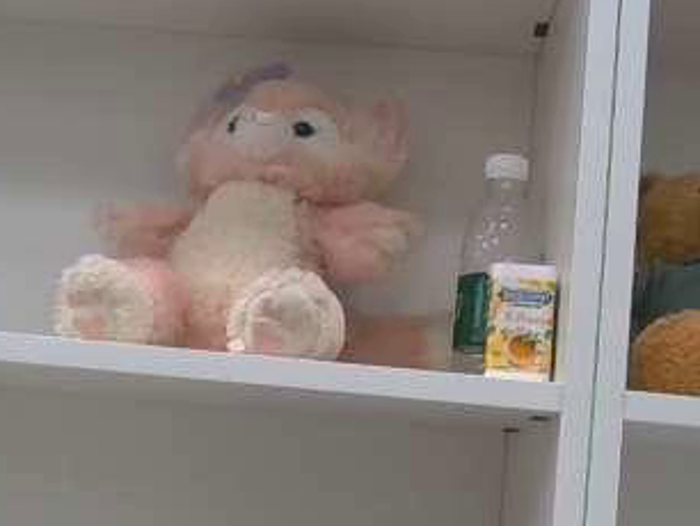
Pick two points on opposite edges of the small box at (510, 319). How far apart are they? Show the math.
Physical size ≈ 4.2 cm
Edges: (487, 318), (553, 322)
Size in pixels = √((553 - 487)² + (322 - 318)²) = 66 px
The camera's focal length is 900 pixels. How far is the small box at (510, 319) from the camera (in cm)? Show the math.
Distance = focal length × physical size / size in pixels = 900 × 4.2 / 66 = 57.3 cm
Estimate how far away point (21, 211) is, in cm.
79.3
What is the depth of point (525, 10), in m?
0.72
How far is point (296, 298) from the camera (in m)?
0.56
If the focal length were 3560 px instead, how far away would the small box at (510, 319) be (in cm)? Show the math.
Distance = focal length × physical size / size in pixels = 3560 × 4.2 / 66 = 226.5 cm
